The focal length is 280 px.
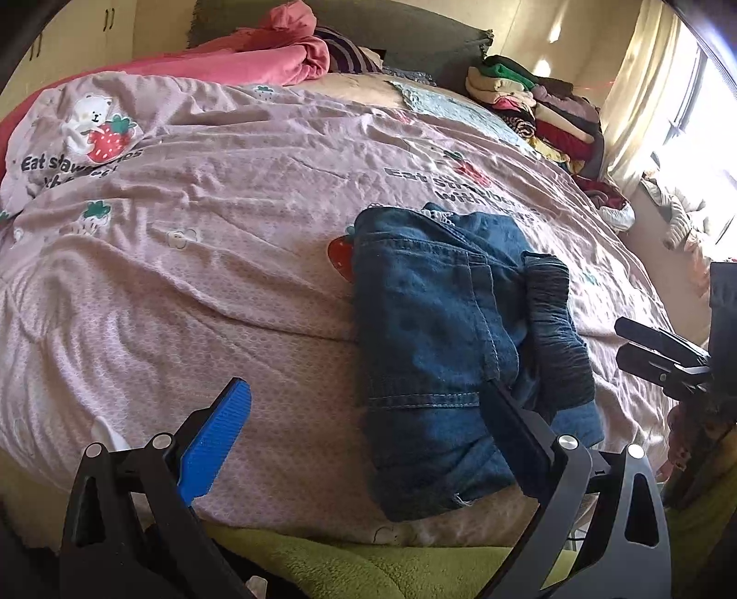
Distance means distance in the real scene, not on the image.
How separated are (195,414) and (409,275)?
0.126 metres

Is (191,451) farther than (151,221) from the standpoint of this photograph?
No

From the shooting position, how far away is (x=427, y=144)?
0.414m

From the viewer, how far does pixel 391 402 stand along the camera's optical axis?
0.125 metres

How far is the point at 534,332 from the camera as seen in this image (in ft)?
0.475

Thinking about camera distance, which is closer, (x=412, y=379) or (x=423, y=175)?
(x=412, y=379)

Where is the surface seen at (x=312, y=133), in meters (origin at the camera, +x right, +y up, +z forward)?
(-0.073, 0.232, 0.333)

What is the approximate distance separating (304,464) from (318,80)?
3.686ft

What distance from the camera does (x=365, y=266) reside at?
167 millimetres

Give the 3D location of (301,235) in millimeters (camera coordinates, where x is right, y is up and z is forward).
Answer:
(-51, 54, 217)

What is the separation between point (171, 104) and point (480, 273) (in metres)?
0.508

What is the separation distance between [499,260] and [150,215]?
30.4cm

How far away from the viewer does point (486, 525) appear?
129 millimetres

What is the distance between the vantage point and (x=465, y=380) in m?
0.125

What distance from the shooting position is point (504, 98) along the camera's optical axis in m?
1.199

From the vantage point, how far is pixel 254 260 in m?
0.189

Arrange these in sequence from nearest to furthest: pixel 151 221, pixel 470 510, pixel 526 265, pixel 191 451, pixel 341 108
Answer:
pixel 191 451
pixel 470 510
pixel 526 265
pixel 151 221
pixel 341 108

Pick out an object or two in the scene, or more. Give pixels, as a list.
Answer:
- green sleeve (350, 567)
- pink blanket (258, 60)
